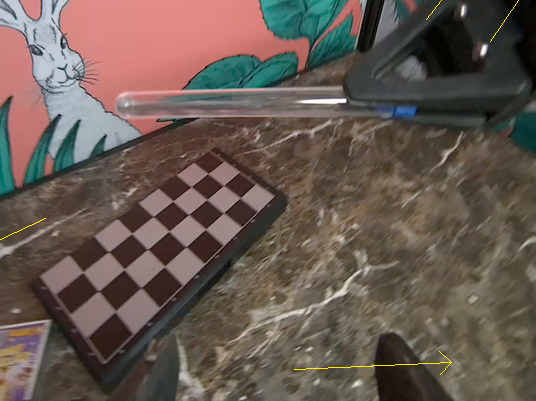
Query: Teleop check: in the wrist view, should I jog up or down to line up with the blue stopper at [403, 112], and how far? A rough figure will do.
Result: 1 inch up.
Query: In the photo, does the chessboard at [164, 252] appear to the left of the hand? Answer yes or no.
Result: Yes.
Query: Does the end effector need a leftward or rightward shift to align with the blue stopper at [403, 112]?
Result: Right.
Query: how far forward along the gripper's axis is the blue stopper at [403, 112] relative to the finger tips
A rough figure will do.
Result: Approx. 4 inches.
